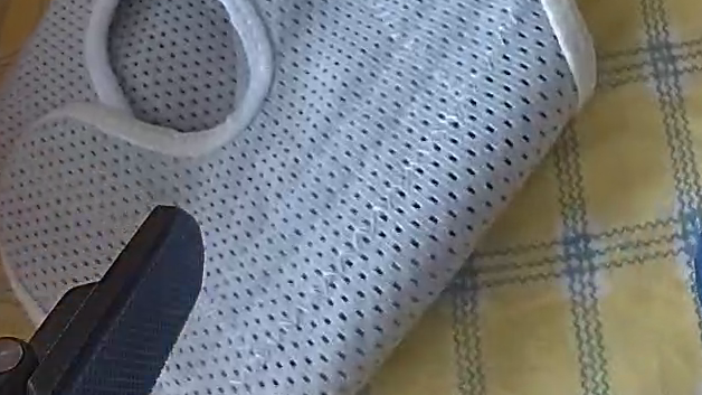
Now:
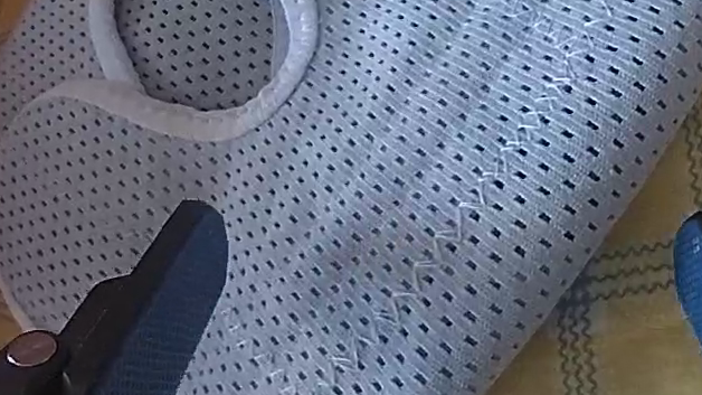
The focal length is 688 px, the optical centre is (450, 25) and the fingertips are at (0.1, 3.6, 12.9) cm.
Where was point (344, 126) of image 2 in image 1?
[291, 147]
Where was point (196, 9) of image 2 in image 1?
[175, 48]
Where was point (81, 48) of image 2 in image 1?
[79, 77]
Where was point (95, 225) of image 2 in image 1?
[91, 222]
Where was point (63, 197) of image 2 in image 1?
[64, 199]
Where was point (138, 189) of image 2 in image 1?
[127, 194]
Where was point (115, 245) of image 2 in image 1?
[108, 239]
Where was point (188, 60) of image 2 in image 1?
[168, 90]
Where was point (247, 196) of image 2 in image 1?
[215, 200]
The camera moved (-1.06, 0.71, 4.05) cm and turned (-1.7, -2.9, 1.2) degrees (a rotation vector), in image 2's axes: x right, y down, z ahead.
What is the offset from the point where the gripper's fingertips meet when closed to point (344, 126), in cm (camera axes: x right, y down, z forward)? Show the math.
In image 1: (291, 147)
Lens distortion: too large to triangulate
Estimated depth: about 13.7 cm
Right of the camera = (x - centre x) * depth / focal length = (344 - 450) * 13.7 / 688 = -2.1 cm
Down from the camera = (y - centre y) * depth / focal length = (126 - 25) * 13.7 / 688 = 2.0 cm
From the fingertips = (right, down, depth) - fingertips = (-2.1, 2.0, 13.7) - (0.1, 3.6, 12.9) = (-2.2, -1.6, 0.8) cm
Is that point where the fingertips would close? maybe
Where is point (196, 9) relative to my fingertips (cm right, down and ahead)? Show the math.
In image 1: (175, 48)
Lens distortion: too large to triangulate
Estimated depth: about 16.9 cm
Right of the camera: about -6.6 cm
Down from the camera: about -0.4 cm
From the fingertips = (right, down, depth) - fingertips = (-6.6, -0.4, 16.9) - (0.1, 3.6, 12.9) = (-6.7, -4.0, 4.0) cm
Is that point where the fingertips would close? no
